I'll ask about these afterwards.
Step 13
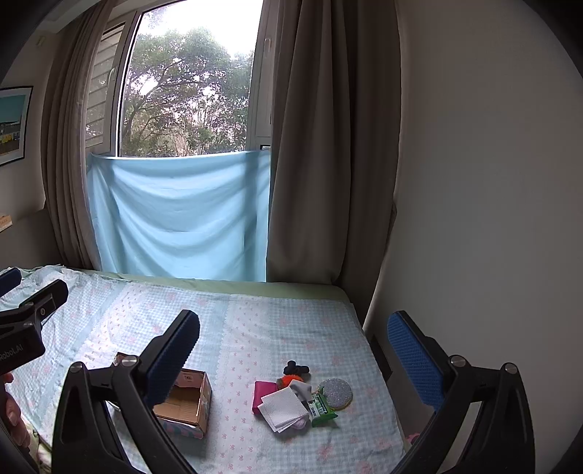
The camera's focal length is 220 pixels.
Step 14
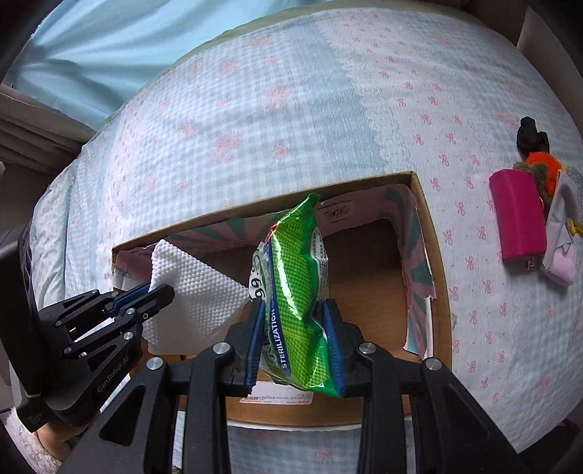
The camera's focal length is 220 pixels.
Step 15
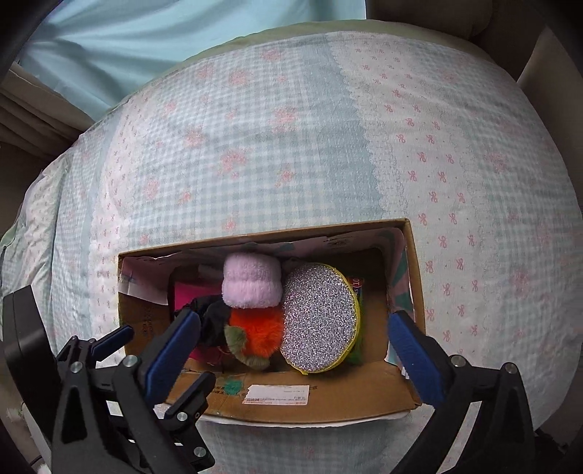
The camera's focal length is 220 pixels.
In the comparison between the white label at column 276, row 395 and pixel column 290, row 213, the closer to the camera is the white label at column 276, row 395.
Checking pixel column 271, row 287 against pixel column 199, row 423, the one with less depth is pixel column 271, row 287.
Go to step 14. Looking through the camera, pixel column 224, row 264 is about 0.25 m away.
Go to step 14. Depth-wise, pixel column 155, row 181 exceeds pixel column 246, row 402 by 0.17 m.
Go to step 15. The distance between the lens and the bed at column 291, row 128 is 0.30 m.
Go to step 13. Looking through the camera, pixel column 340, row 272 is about 1.10 m away.
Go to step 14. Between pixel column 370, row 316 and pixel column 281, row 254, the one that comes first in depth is pixel column 281, row 254.
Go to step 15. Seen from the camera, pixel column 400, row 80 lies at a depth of 0.27 m.
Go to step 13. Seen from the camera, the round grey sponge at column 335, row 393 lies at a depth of 0.54 m.
